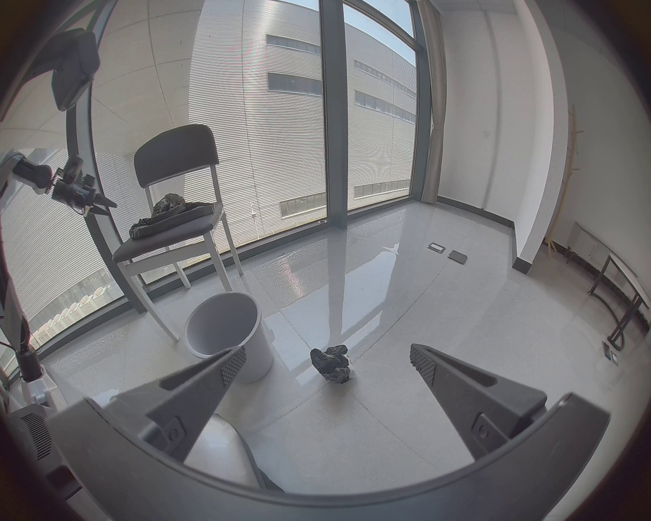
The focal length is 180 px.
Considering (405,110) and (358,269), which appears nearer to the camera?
(358,269)

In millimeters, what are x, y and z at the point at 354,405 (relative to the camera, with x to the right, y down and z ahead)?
(90, 450, 449)

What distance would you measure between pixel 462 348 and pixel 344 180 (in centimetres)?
122.6

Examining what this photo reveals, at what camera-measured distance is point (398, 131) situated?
62.43 inches

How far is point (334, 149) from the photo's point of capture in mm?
1130

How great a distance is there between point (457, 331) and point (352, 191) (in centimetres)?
134.7

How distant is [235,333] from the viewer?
23.22 inches

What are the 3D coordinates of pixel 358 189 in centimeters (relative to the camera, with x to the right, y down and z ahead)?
(31.6, -67.3, 156.4)

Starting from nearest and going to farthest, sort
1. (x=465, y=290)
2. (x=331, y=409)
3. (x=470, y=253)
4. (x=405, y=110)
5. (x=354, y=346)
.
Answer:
(x=331, y=409), (x=354, y=346), (x=465, y=290), (x=470, y=253), (x=405, y=110)

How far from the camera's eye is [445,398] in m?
0.052

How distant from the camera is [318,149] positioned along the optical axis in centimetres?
115.7

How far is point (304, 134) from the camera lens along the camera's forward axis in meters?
1.045

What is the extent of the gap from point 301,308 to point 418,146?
2376mm

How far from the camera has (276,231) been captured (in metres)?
1.250

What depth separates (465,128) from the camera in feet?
4.792

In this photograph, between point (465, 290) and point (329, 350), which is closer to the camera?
point (329, 350)

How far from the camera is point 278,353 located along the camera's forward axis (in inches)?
23.19

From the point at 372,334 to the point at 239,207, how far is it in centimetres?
102.4

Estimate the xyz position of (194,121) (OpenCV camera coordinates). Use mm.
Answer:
(-693, -735, 632)

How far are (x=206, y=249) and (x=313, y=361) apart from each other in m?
0.470

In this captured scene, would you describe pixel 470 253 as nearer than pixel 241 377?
No

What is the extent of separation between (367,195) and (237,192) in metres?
1.215

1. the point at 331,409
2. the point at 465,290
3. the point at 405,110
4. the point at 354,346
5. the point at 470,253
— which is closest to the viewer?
the point at 331,409
